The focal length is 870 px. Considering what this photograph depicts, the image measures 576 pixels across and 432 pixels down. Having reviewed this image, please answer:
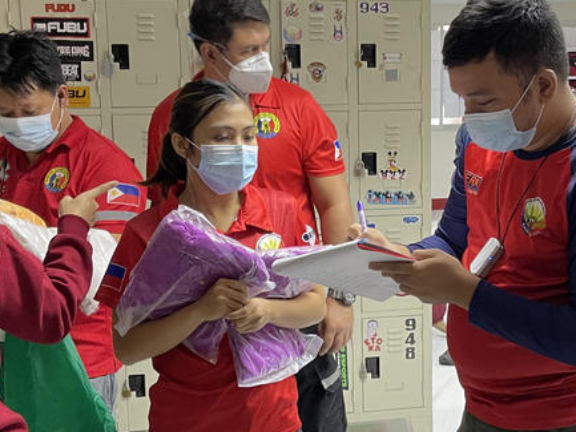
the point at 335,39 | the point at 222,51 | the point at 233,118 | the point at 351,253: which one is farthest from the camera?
the point at 335,39

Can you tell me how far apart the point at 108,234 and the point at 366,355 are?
211cm

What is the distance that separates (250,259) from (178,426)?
14.8 inches

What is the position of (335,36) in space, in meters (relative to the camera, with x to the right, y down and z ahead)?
(0.22, -0.80, 3.90)

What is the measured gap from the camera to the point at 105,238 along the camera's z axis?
206 cm

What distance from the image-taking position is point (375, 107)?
3959mm

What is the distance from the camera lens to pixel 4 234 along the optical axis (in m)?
1.60

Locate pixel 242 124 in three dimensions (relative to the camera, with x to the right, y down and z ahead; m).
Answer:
(-0.09, -0.19, 1.83)

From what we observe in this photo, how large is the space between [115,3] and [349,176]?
1.27 meters

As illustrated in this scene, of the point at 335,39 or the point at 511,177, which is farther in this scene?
the point at 335,39

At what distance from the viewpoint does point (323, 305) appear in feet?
6.23

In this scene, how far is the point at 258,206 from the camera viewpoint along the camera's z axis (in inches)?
76.8

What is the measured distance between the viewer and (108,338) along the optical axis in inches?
94.4

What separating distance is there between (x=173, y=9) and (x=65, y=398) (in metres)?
2.36

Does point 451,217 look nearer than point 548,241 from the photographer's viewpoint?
No

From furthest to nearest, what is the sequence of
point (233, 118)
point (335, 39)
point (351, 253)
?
point (335, 39), point (233, 118), point (351, 253)

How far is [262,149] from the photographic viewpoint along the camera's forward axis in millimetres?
2408

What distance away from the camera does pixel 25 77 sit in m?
2.36

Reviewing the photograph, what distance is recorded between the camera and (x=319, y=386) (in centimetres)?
238

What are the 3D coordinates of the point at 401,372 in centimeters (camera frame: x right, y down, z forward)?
(53, 73, 398)

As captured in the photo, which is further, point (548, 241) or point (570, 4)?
point (570, 4)

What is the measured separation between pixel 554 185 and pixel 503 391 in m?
0.40

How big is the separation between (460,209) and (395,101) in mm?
2095
